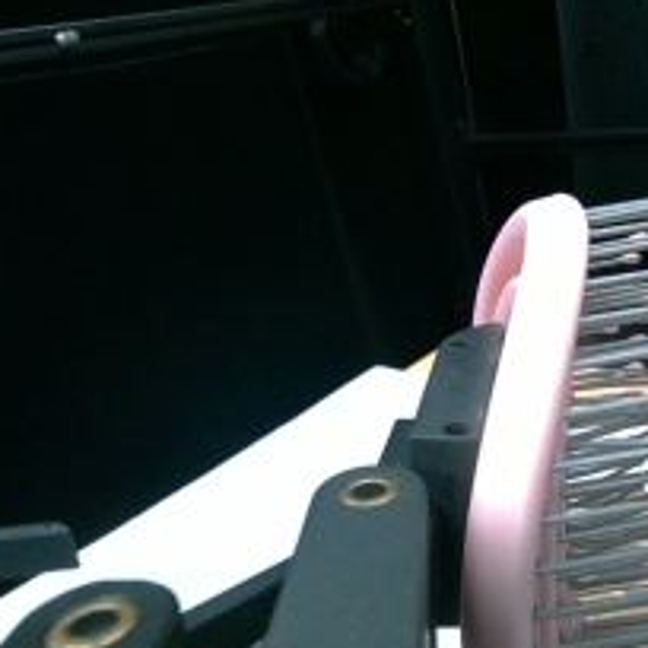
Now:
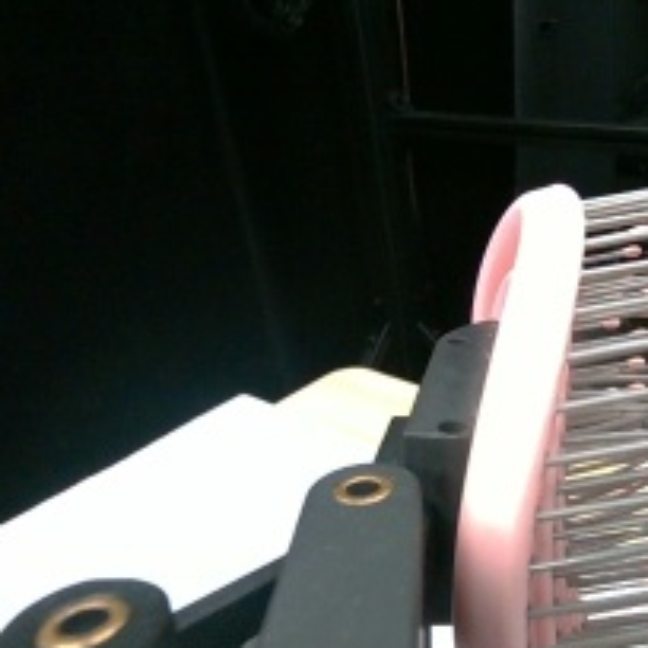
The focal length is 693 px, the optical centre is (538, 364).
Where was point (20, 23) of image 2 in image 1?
[169, 103]
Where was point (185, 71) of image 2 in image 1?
[290, 124]
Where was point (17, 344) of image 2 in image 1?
[178, 361]
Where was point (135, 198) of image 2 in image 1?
[258, 234]
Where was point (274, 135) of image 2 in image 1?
[363, 168]
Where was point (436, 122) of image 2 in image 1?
[501, 142]
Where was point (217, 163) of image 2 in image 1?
[319, 198]
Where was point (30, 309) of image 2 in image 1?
[186, 332]
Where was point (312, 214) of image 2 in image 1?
[399, 234]
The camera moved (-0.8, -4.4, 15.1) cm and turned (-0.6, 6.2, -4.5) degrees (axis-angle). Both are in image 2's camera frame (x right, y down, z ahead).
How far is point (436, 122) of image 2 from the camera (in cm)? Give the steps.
Same point in image 1: (501, 142)
Lens distortion: small
With the camera's turn undone = (501, 142) rotated by (0.6, -6.2, 4.5) degrees = (443, 126)
Shift in x = 443 - 436 = 7 px, too small to triangulate
Estimated depth ~ 123.9 cm
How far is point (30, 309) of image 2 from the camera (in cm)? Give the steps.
Same point in image 1: (186, 332)
Lens distortion: too large to triangulate
Estimated depth ~ 97.6 cm
